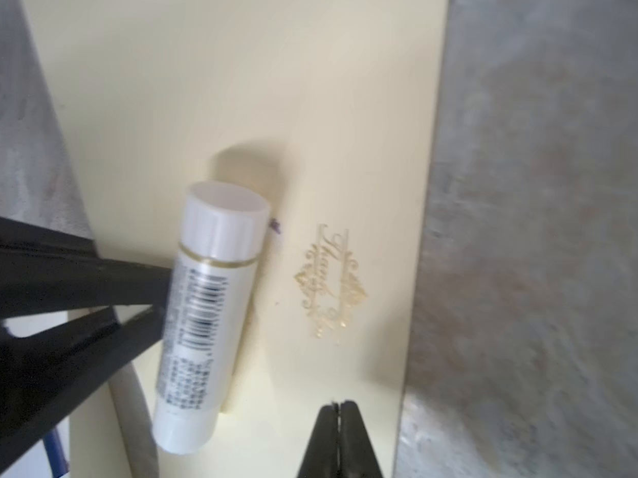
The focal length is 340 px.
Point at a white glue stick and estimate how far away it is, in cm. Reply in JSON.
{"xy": [224, 218], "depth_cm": 9.6}
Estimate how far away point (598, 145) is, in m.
0.08
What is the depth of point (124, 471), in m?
0.17
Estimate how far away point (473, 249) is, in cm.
9.2
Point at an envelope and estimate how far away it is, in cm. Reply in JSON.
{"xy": [238, 28], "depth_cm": 11.0}
